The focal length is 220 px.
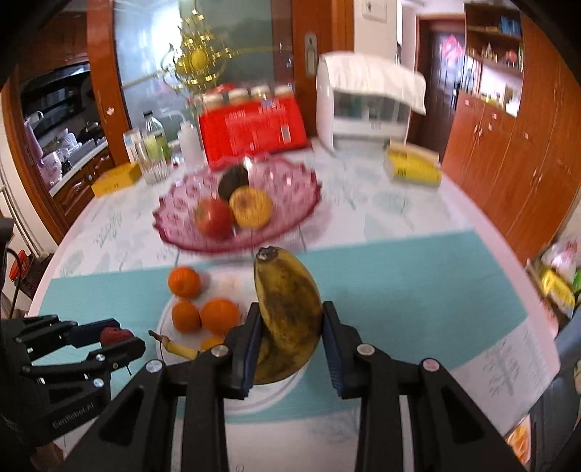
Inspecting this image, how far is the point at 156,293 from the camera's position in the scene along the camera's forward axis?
0.284m

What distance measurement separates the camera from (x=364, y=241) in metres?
0.346

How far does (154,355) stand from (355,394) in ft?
0.865

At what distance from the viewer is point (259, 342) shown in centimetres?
9.9

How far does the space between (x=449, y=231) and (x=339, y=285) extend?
273 mm

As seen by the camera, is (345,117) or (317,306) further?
(345,117)

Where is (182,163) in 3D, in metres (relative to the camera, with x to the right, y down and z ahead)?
(-0.339, -0.270, 0.597)

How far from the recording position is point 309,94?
0.582 metres

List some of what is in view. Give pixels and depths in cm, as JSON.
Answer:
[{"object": "brown-spotted banana", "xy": [289, 309], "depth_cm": 10.1}]

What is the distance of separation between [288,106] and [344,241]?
0.422 metres

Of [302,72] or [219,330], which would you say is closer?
[219,330]

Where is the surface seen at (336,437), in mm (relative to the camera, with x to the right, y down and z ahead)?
(46, 189, 161)

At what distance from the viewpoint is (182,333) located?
244 mm

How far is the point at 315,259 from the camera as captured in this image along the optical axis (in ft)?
1.059

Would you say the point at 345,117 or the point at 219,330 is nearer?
the point at 219,330

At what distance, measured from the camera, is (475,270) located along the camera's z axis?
0.290 m

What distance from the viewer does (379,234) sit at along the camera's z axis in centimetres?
35.6

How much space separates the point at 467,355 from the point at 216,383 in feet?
1.011
